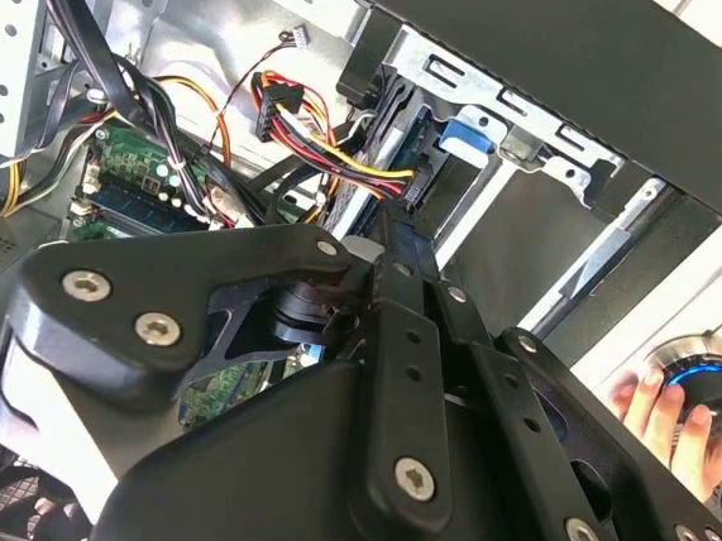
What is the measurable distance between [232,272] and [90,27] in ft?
0.488

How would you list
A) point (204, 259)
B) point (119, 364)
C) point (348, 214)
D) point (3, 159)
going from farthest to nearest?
point (3, 159) > point (348, 214) > point (204, 259) > point (119, 364)

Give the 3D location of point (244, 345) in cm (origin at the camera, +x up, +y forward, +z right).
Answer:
(-1.5, 10.3, -2.4)

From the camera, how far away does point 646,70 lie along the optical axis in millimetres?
136

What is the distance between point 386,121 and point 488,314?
0.390 feet

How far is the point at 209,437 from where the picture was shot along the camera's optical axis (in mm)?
63

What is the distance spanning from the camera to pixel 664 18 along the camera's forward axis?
0.424ft

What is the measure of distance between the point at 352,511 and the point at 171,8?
0.312 meters

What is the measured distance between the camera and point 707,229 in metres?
0.161

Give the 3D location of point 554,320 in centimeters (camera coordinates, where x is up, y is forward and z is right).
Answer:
(-1.9, 18.8, 7.3)

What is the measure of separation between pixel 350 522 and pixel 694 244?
0.157 meters

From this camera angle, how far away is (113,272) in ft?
0.248

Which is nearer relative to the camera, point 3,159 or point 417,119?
point 417,119

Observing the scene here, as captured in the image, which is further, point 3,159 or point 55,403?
point 3,159

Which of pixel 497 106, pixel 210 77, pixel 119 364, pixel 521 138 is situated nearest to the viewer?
pixel 119 364

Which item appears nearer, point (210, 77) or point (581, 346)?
point (581, 346)

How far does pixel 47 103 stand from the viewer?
0.238m

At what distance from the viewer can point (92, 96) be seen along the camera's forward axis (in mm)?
271

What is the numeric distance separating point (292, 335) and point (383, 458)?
0.161ft

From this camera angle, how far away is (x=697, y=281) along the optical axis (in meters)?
0.376

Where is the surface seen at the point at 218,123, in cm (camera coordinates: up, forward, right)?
(8.9, 30.2, -8.6)

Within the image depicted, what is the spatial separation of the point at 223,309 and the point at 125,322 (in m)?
0.024

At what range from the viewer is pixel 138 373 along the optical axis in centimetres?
6.5
